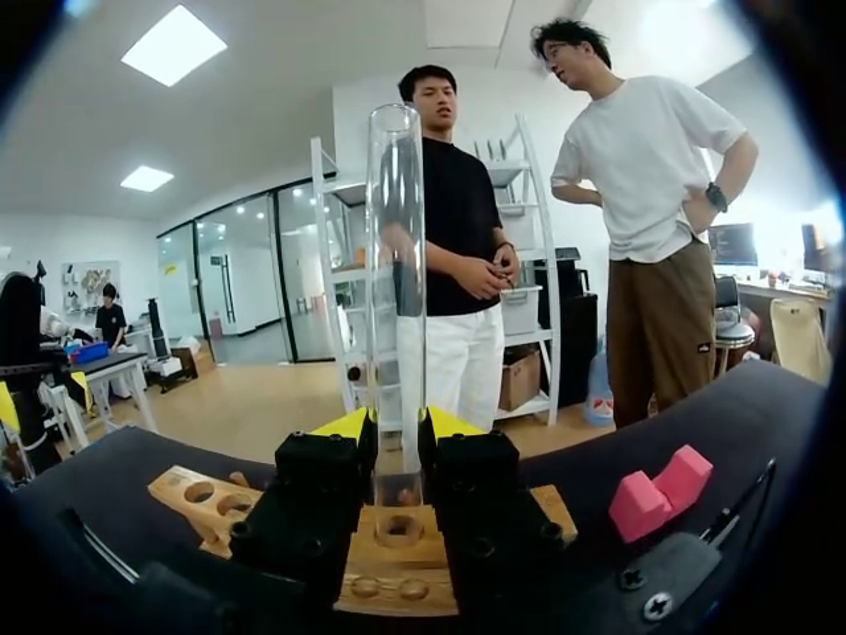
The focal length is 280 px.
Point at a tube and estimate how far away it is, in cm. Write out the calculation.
Location: (394, 294)
Endpoints: (368, 324), (424, 324)
Size in the image = 424 - 368 = 56 px
Real size: about 2.0 cm
Distance = focal length * real size / size in the image = 280 * 2.0 / 56 = 10.0 cm
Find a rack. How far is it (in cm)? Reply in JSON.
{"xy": [345, 191], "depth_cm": 138.9}
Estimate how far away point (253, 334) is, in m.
3.727
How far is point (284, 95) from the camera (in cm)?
174.9
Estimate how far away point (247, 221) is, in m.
3.345
